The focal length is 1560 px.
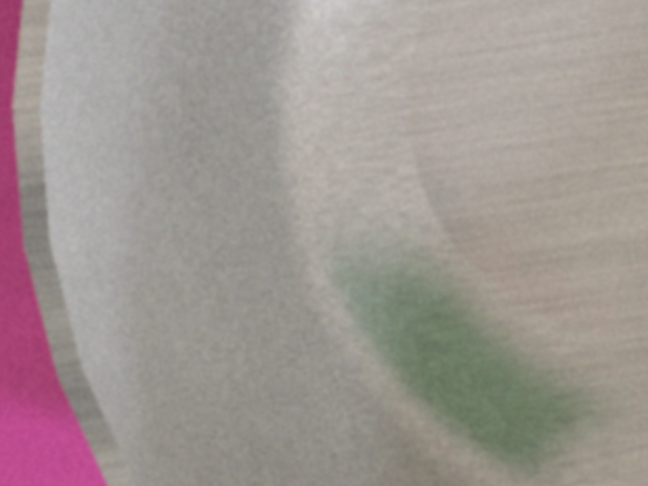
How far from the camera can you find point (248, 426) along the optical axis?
0.211 metres

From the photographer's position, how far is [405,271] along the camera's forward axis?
0.773 feet

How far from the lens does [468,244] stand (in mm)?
238

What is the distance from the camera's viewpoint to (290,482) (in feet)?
0.695

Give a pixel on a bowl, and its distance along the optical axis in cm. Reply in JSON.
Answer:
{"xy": [581, 254], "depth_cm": 24.0}

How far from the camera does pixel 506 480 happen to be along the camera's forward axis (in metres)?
0.233
